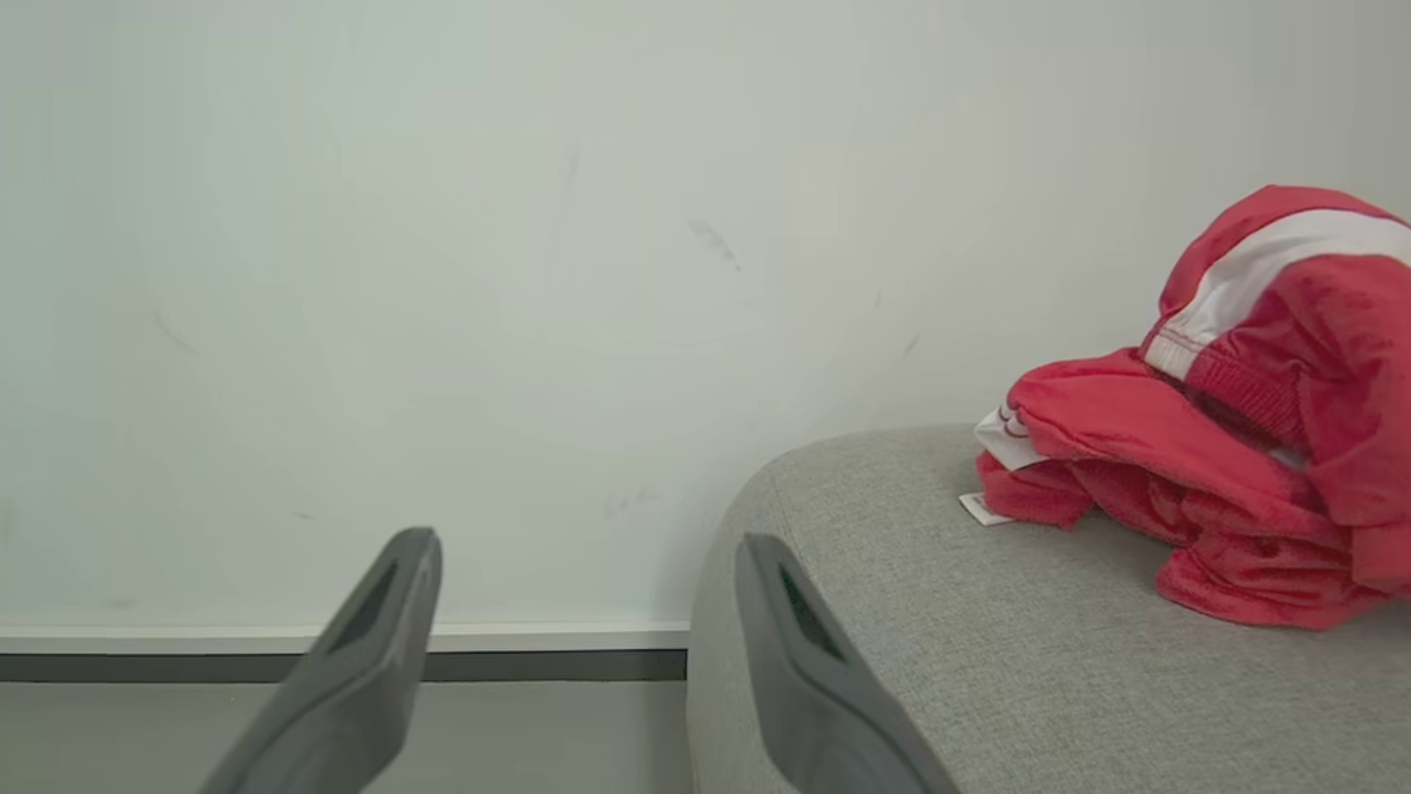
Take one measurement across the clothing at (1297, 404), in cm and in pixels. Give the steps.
Real span ≈ 17.1 cm
Opposite edges: (1209, 616), (1380, 208)
Apparent span = sqrt((1380 - 1209)^2 + (616 - 208)^2) = 442 px
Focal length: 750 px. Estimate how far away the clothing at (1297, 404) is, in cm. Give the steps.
Distance = focal length * real span / apparent span = 750 * 17.1 / 442 = 29.0 cm
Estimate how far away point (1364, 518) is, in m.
0.25
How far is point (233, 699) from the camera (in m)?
0.76
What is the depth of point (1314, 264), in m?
0.26
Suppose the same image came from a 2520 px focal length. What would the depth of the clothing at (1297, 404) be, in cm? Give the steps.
Distance = focal length * real span / apparent span = 2520 * 17.1 / 442 = 97.5 cm
